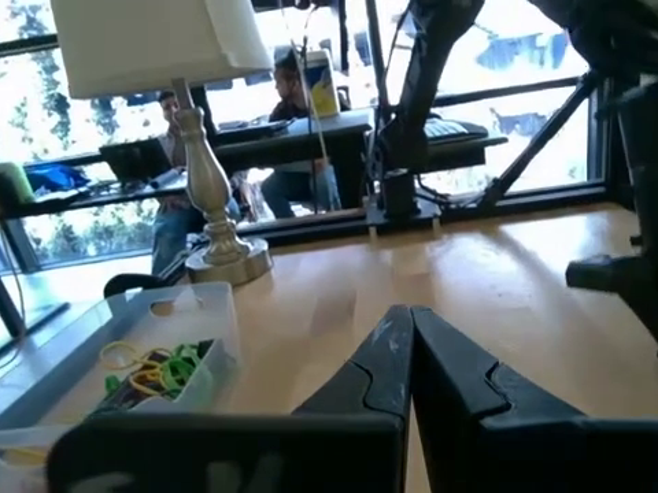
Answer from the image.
Between the spot at pixel column 265, row 55 and the spot at pixel column 30, row 93, what's closest to the camera? Answer: The spot at pixel column 265, row 55.
Between the spot at pixel column 550, row 333 and the spot at pixel column 228, row 70, what's closest to the camera? Answer: The spot at pixel column 550, row 333.
Between the spot at pixel column 318, row 321 and the spot at pixel column 29, row 134, what's closest to the camera? Answer: The spot at pixel column 318, row 321.
how far is it the spot at pixel column 318, row 321 to the spot at pixel column 265, row 55 Answer: 371 millimeters.
